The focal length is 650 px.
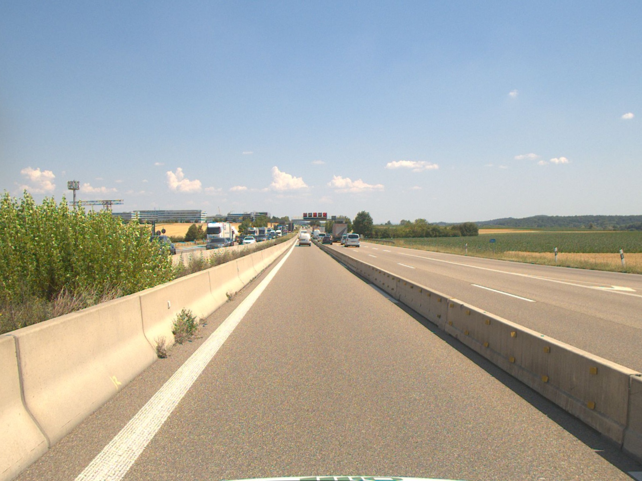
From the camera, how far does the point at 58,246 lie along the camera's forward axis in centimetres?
904

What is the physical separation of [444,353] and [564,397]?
107 inches

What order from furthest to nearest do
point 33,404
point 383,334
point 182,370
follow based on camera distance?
point 383,334 → point 182,370 → point 33,404

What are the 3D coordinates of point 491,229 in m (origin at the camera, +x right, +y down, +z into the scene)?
(14.36, -0.84, 54.60)

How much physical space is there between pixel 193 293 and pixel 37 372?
6895 mm

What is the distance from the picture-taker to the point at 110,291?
29.0 ft

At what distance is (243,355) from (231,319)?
3.84 m

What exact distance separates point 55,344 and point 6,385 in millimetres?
858

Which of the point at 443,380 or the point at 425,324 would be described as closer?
the point at 443,380

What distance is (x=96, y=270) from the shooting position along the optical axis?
9.06 m

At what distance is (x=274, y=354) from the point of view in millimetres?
8535

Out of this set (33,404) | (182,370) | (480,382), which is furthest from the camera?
(182,370)

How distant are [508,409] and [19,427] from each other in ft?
13.5

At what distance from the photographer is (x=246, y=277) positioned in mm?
21709

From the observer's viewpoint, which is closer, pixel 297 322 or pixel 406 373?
pixel 406 373

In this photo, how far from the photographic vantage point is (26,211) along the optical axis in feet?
31.8

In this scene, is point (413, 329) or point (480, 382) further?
point (413, 329)

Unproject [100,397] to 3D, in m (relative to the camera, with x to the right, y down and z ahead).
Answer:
(-1.97, 1.34, 5.80)

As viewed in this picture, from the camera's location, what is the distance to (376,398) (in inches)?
248

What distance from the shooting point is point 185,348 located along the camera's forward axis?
902 centimetres

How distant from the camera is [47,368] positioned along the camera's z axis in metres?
5.03

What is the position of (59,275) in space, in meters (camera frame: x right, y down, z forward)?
(-3.56, 0.46, 8.81)

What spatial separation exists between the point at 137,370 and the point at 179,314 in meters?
2.96
